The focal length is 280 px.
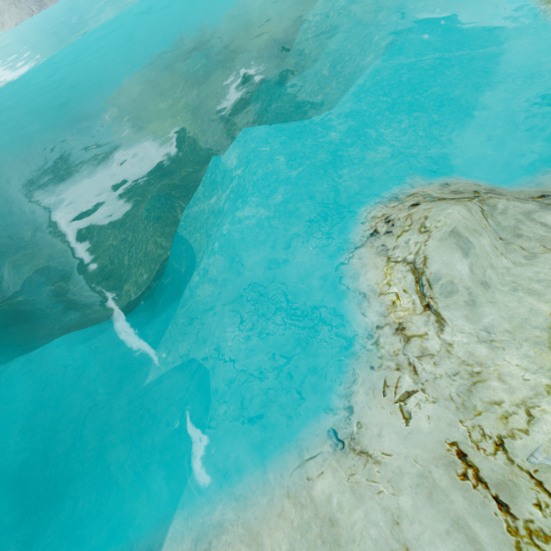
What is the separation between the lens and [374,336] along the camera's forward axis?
412 cm

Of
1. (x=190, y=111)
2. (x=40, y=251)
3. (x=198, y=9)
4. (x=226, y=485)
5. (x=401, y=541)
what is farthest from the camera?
(x=198, y=9)

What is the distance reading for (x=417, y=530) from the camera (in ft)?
8.50

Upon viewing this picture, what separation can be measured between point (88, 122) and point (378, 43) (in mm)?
21270

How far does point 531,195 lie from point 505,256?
1510mm

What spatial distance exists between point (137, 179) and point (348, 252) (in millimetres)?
20884

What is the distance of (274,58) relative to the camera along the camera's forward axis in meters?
19.6

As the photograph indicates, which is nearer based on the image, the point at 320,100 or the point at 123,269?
the point at 320,100

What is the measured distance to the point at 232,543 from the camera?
10.8 ft

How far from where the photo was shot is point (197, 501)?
12.6ft

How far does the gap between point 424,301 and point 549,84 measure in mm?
6334

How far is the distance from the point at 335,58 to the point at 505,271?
12946mm

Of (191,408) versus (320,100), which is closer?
(191,408)

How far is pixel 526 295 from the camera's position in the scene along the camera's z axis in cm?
337

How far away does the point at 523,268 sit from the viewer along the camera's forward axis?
11.8ft

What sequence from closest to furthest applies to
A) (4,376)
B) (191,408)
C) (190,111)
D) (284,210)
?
(191,408) < (284,210) < (4,376) < (190,111)

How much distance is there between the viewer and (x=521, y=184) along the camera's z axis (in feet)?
15.7

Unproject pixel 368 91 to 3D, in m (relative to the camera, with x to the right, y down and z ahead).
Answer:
(2.55, -5.02, 7.52)

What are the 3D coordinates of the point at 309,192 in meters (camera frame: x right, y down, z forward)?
(0.78, -1.91, 6.33)

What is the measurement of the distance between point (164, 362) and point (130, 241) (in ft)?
38.6

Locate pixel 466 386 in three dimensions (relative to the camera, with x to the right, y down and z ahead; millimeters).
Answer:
(2191, 1271, 3166)

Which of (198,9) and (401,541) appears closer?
(401,541)

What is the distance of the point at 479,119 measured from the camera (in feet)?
19.8
